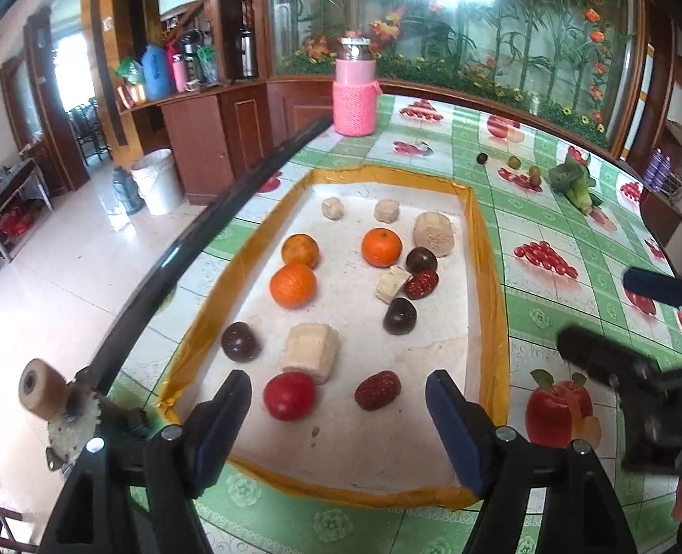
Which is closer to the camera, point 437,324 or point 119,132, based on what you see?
point 437,324

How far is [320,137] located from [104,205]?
2.463 m

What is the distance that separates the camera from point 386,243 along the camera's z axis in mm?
242

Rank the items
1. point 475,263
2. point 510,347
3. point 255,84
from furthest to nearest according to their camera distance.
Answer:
point 255,84, point 475,263, point 510,347

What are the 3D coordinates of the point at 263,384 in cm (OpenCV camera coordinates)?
(-5.2, 7.2, 18.0)

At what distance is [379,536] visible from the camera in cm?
11.6

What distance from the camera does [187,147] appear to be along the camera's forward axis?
1.358 meters

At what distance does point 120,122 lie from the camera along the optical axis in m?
1.351

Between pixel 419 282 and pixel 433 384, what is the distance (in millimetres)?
132

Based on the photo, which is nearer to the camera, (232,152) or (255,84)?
(255,84)

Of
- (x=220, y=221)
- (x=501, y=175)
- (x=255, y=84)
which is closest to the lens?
(x=220, y=221)

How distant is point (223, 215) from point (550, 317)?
359mm

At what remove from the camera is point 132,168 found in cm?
143.2

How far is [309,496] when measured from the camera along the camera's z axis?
0.101 m

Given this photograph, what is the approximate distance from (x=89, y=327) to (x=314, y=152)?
4.763 ft

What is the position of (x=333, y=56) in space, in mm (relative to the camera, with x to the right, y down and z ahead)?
(-30, -1026, 1060)

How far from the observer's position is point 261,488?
13.5 centimetres

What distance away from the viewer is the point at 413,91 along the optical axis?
3.408 ft

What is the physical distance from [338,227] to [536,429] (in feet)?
0.845

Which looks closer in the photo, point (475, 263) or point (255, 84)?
point (475, 263)

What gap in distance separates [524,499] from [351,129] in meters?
0.532

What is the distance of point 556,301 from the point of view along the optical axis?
236mm

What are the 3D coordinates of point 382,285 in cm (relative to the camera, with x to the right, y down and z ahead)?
(3.1, 0.7, 21.9)
